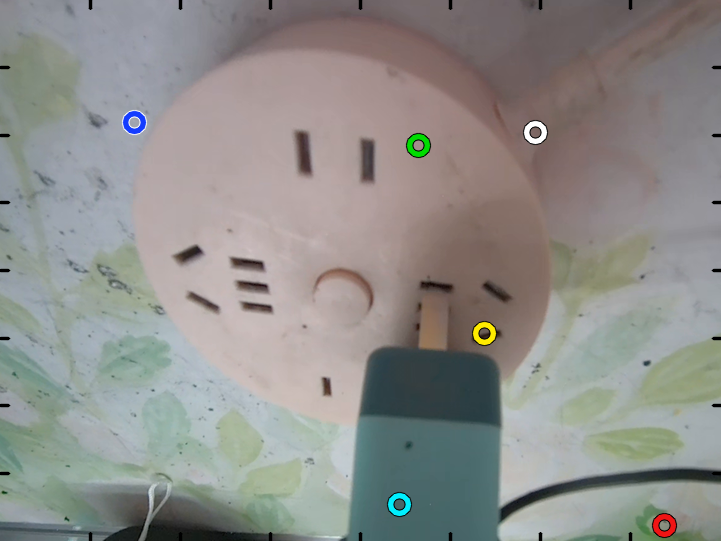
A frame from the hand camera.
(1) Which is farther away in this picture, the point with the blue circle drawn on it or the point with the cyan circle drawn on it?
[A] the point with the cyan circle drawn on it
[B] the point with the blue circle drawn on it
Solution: B
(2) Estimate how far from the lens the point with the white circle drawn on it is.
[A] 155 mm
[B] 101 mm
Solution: B
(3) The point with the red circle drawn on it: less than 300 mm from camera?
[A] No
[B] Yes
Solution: B
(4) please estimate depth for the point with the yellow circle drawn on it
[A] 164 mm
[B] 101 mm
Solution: B
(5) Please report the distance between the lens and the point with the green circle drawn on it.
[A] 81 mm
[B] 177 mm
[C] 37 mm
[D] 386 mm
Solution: A
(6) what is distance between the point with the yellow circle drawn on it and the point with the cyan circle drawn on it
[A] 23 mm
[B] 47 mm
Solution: B
